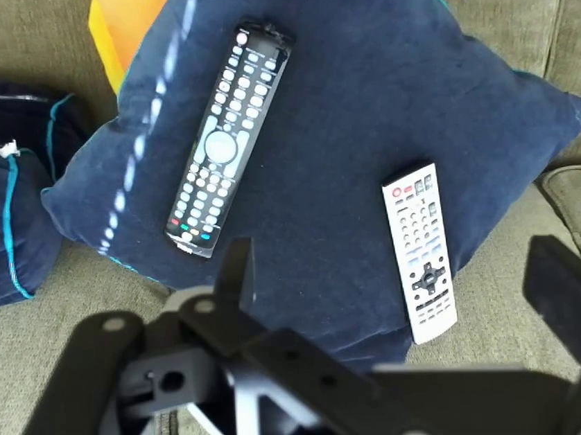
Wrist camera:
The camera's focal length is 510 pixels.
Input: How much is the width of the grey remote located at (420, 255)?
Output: The span of the grey remote located at (420, 255) from edge to edge is 50 millimetres.
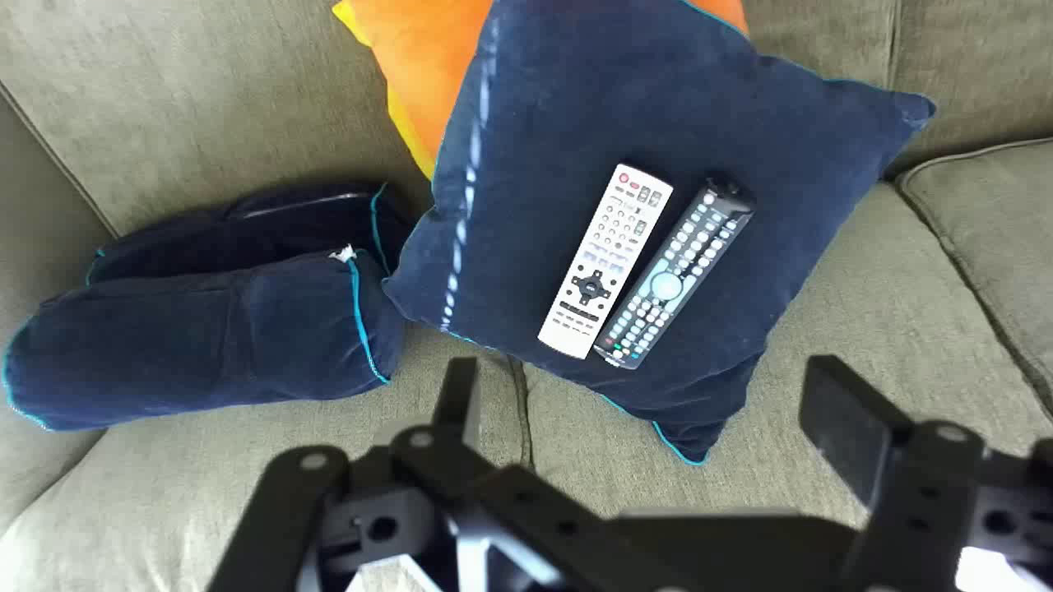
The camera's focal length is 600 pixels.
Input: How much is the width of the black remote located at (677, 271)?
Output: The span of the black remote located at (677, 271) from edge to edge is 46 millimetres.
